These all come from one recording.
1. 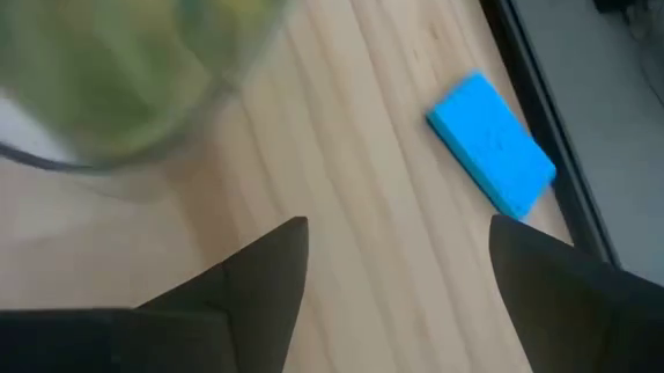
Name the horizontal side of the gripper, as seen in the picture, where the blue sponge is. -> Right.
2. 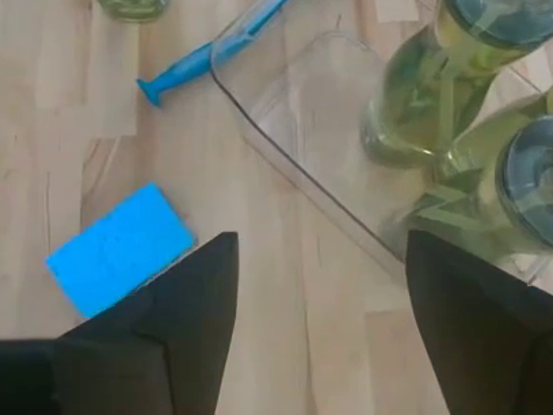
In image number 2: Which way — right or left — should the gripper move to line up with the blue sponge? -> Left.
